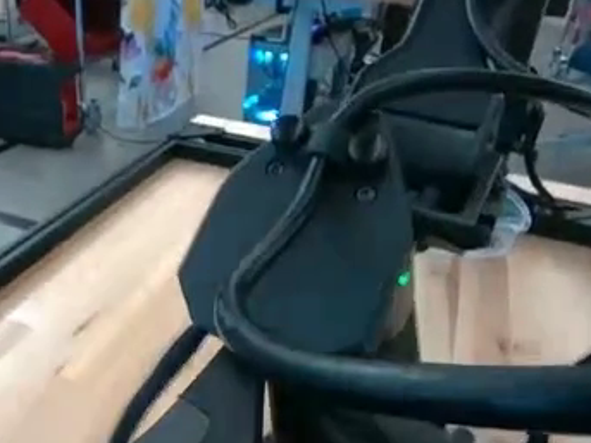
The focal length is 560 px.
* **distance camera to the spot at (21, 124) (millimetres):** 2607
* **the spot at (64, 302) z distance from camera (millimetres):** 437
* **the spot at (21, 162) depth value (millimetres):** 2474
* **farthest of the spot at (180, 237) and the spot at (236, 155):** spot at (236, 155)
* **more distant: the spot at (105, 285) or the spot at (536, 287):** spot at (536, 287)
